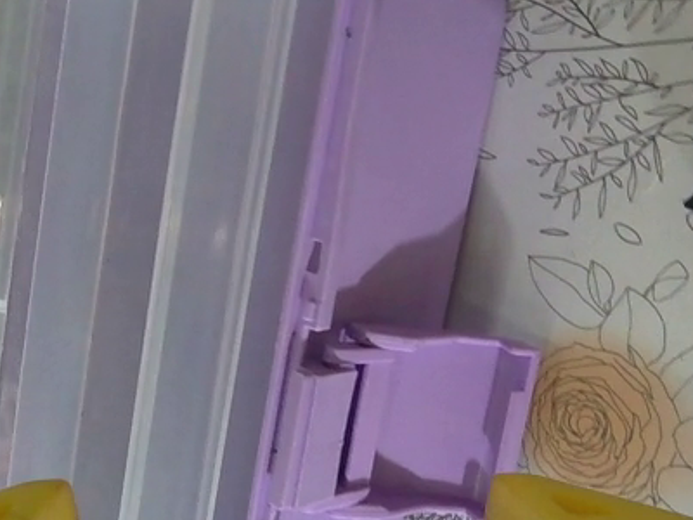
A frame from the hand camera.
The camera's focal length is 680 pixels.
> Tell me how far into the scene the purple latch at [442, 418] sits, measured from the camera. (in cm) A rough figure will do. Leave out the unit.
15
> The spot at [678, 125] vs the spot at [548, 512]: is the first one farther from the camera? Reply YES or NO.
YES
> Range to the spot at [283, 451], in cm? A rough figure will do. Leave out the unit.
13
